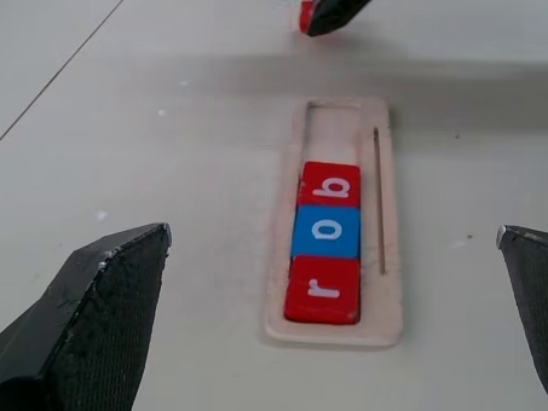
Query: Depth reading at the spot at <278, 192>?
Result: 25.4 cm
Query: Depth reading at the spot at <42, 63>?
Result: 36.0 cm
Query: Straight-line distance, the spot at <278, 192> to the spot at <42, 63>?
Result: 22.7 cm
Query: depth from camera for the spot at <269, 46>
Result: 35.5 cm
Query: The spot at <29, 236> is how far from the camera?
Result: 24.6 cm
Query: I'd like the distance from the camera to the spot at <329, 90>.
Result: 31.3 cm
